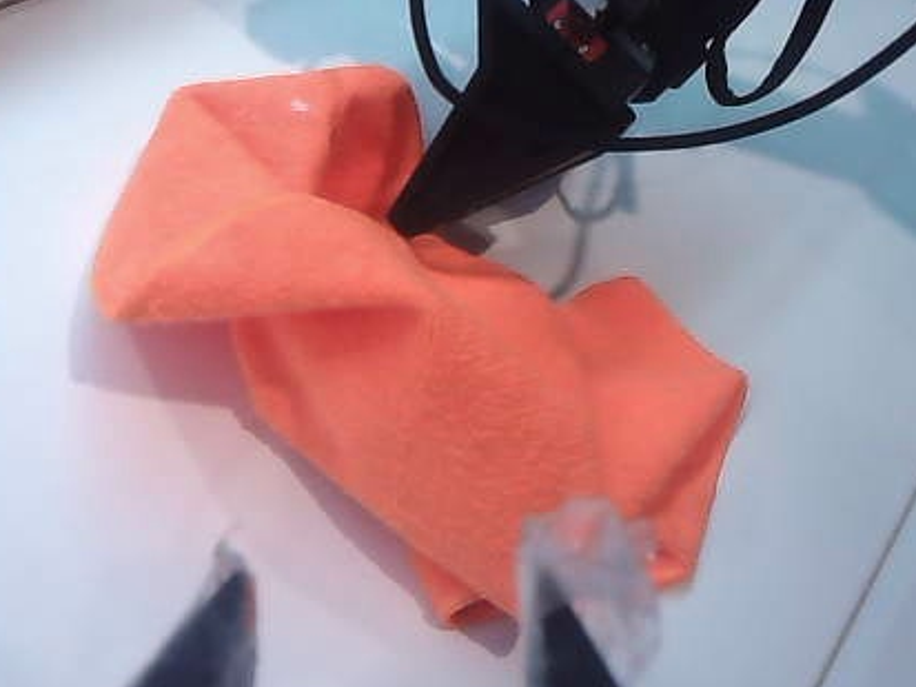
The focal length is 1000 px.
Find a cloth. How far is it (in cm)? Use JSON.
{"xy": [464, 400], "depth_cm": 25.7}
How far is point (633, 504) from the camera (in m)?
0.303
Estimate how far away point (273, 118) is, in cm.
29.7
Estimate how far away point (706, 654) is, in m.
0.323
